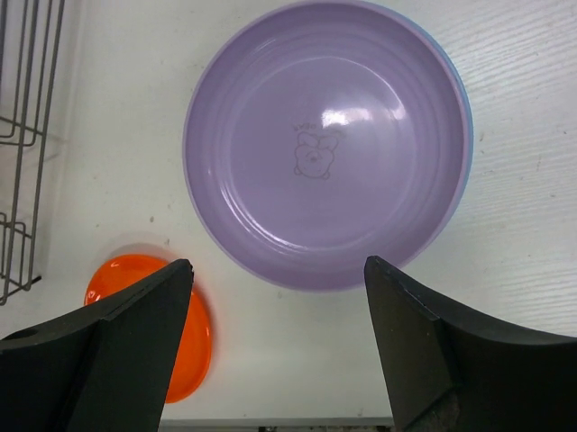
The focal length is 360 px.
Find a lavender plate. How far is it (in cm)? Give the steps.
Pixel: (329, 128)
Edge pixels: (193, 198), (462, 86)
Span in pixels = sqrt((462 - 193)**2 + (198 - 86)**2) = 291 px
Physical span ~ 19.6 cm
Depth = focal length * physical span / span in pixels = 360 * 19.6 / 291 = 24.2 cm
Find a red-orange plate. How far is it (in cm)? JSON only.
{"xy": [123, 270], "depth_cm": 34.4}
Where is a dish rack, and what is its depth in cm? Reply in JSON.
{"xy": [31, 22], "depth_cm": 34.5}
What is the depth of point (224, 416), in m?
0.344
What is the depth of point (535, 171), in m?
0.232
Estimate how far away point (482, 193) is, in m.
0.244
